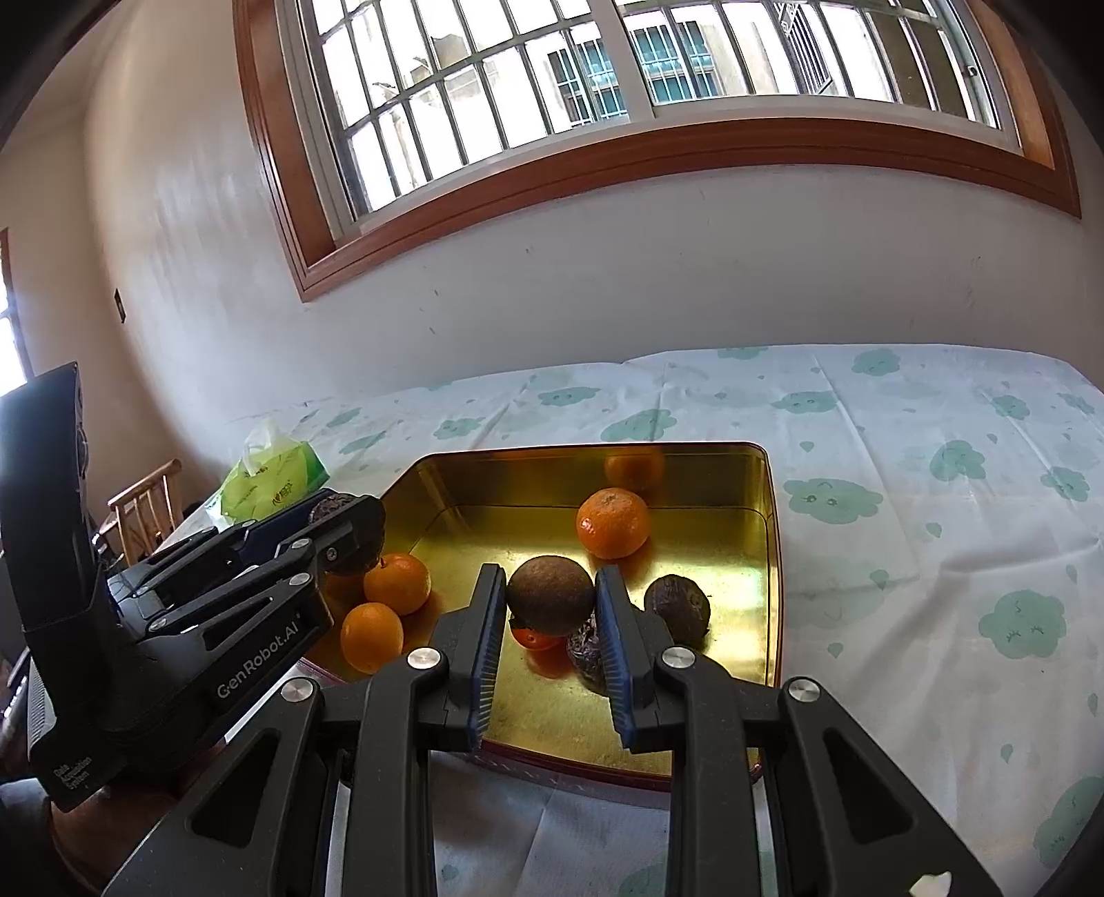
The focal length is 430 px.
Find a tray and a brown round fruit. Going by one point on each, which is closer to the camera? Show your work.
Tray: pixel (461, 512), depth ≈ 31.5 cm
Brown round fruit: pixel (550, 593), depth ≈ 11.2 cm
Depths: 11.2 < 31.5
Closer: brown round fruit
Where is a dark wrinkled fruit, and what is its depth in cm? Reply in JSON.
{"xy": [673, 596], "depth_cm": 17.3}
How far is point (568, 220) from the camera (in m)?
0.532
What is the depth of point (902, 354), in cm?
33.5
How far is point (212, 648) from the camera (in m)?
0.079
